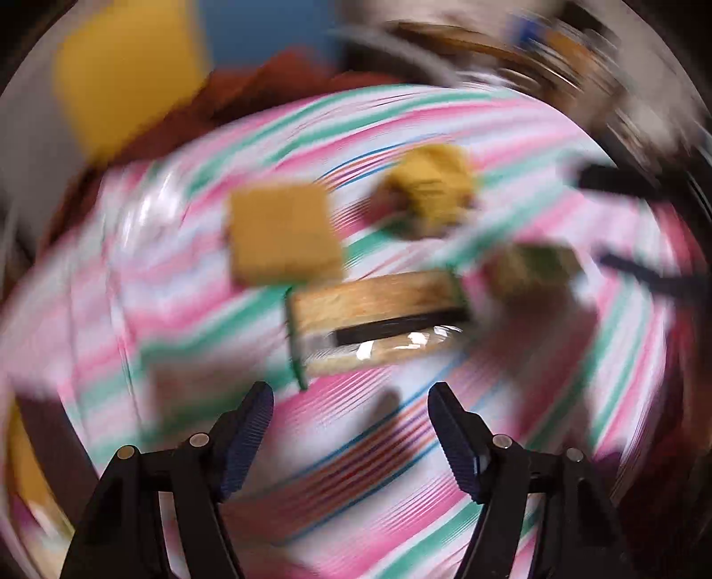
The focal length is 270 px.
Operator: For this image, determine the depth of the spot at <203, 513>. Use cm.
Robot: 4.4
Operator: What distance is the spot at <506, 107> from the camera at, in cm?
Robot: 27.8
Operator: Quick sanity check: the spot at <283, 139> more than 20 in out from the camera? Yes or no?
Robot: no
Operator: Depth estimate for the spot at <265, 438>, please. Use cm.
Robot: 13.7
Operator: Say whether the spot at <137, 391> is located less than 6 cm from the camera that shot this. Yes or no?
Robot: no
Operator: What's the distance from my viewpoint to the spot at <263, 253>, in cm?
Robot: 14.1
